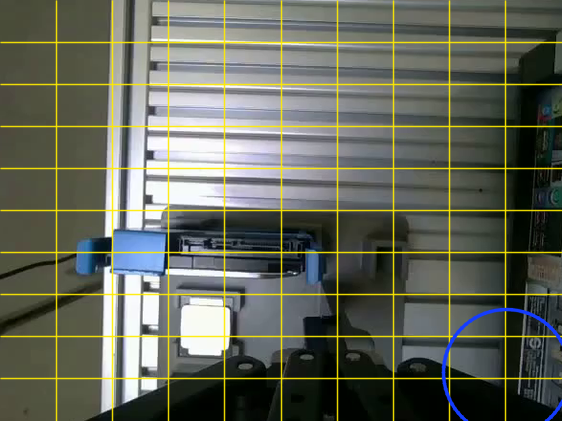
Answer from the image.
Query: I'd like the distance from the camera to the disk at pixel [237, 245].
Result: approximately 18.8 cm
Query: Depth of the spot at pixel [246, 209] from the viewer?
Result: approximately 34.2 cm
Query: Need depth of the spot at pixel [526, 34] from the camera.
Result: approximately 33.1 cm
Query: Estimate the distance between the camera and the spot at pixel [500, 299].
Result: approximately 33.3 cm
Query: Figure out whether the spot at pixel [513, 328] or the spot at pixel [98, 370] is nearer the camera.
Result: the spot at pixel [513, 328]
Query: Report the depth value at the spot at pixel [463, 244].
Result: approximately 33.5 cm
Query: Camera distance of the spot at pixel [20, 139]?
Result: approximately 119.7 cm
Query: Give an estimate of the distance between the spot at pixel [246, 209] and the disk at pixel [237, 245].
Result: approximately 15.6 cm
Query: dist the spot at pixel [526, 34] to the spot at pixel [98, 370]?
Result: approximately 128.3 cm
